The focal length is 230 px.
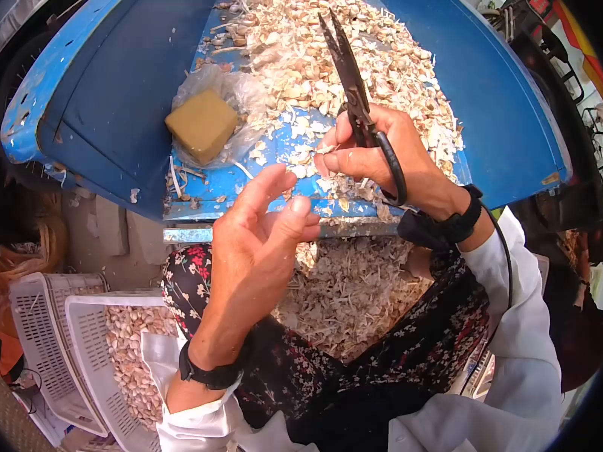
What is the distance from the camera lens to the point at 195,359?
0.156m

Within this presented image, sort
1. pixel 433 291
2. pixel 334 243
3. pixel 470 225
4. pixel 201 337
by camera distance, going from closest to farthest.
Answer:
1. pixel 201 337
2. pixel 470 225
3. pixel 433 291
4. pixel 334 243

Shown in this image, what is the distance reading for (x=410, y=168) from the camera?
0.173 m

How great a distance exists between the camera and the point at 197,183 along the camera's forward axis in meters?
0.309

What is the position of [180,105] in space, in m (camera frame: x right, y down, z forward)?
(-0.183, -0.185, 0.286)

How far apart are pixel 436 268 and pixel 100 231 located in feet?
3.218

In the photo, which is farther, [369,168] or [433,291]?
[433,291]

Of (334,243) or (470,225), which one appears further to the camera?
(334,243)

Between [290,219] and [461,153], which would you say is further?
[461,153]

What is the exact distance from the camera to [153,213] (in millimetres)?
258

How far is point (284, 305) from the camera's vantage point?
588 mm

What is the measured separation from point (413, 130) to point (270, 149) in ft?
0.729

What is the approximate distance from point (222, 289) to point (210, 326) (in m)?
0.034

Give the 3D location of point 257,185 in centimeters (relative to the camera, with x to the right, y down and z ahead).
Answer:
(-3.5, -3.3, 18.1)

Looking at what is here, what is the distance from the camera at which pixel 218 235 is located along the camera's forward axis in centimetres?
16.3

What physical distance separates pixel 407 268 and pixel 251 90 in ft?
2.064

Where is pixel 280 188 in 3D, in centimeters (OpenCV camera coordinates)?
(-2.0, -3.6, 21.7)

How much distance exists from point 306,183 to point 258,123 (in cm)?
12.0

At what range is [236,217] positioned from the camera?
0.540 ft

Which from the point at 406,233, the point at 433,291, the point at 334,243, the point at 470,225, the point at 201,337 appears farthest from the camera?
the point at 334,243

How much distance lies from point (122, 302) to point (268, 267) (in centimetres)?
40.6

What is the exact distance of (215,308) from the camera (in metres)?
0.161

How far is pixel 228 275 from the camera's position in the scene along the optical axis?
15.7cm
